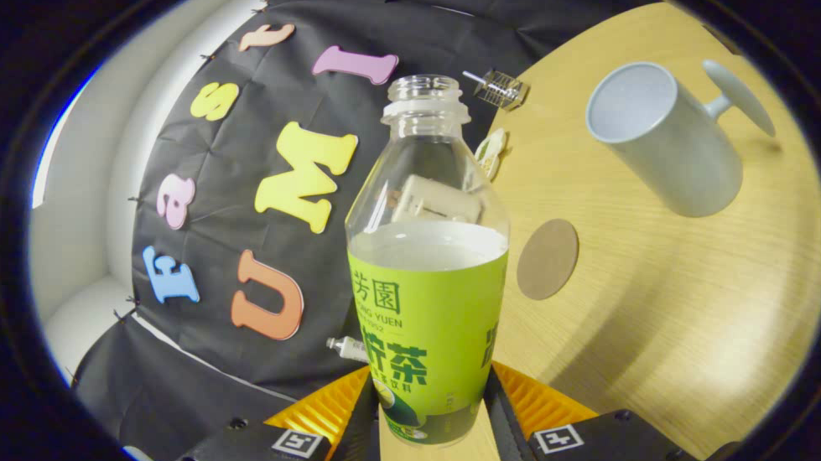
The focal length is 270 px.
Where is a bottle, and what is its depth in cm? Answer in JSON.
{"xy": [426, 219], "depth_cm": 7.9}
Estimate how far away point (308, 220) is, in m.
0.718
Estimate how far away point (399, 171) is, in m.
0.083
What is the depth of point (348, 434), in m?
0.076
